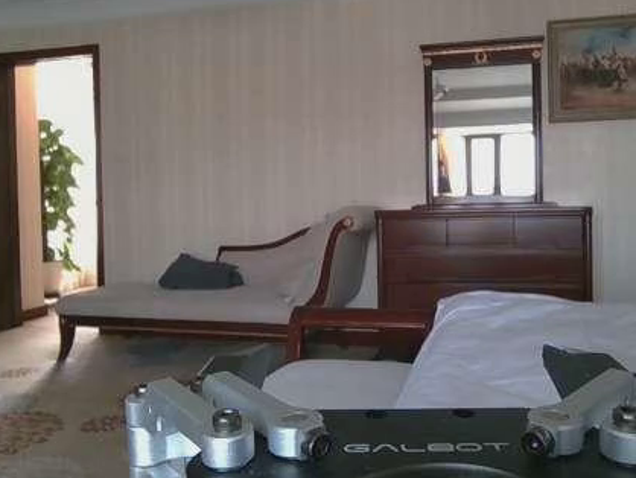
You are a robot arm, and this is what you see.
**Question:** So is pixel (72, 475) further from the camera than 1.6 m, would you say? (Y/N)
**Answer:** Y.

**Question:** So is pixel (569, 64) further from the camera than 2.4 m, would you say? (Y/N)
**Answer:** Y.

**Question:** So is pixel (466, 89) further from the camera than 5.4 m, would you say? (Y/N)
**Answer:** N.

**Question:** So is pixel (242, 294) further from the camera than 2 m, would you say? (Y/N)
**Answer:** Y.

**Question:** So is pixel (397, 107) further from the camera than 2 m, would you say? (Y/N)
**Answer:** Y.

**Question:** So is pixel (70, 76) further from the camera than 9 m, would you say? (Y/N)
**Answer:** N.

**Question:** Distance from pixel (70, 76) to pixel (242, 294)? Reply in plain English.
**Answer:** The straight-line distance between pixel (242, 294) and pixel (70, 76) is 2.41 m.

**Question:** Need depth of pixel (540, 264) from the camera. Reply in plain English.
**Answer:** Pixel (540, 264) is at a depth of 2.96 m.

